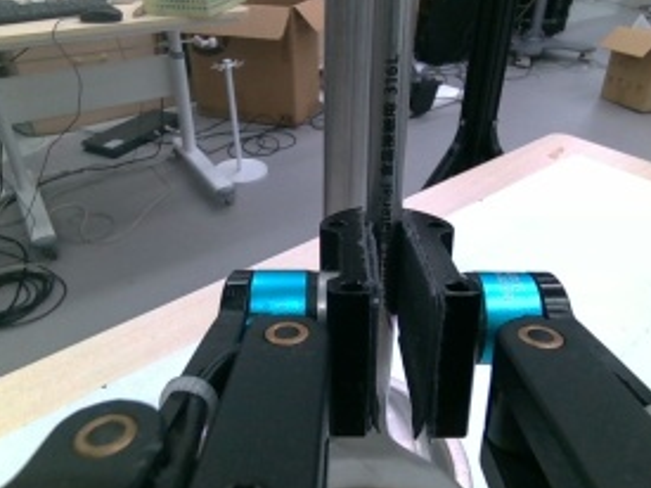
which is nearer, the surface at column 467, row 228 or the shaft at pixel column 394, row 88 The shaft at pixel column 394, row 88, I think.
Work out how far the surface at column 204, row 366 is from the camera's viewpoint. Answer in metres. 0.072 metres or so.
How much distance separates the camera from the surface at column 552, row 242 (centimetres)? It's about 48.2 centimetres away.
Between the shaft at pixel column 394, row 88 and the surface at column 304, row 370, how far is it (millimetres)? Approximately 72 millimetres.
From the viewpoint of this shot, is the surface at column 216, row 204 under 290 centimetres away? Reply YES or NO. YES
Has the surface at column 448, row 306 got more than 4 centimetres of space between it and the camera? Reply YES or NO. YES
